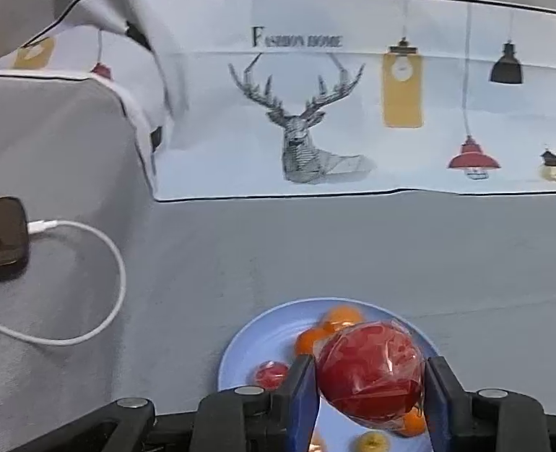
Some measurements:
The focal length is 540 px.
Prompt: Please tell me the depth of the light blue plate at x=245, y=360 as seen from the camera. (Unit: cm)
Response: 45.7

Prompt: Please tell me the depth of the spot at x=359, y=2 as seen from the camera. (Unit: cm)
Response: 69.7

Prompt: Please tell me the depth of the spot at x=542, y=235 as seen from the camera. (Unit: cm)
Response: 61.4

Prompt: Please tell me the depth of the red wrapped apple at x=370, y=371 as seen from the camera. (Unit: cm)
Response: 13.0

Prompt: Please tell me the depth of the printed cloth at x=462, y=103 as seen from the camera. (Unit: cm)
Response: 74.3

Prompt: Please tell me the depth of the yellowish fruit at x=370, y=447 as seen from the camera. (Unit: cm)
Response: 38.2

